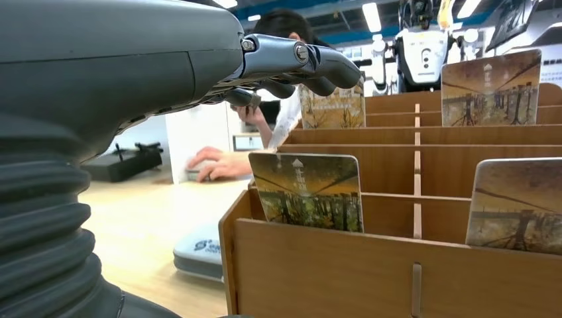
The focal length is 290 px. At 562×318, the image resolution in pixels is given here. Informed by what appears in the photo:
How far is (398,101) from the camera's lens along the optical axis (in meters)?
0.238

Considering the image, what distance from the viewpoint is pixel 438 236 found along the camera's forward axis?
137mm

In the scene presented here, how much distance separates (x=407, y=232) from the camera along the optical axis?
143 mm
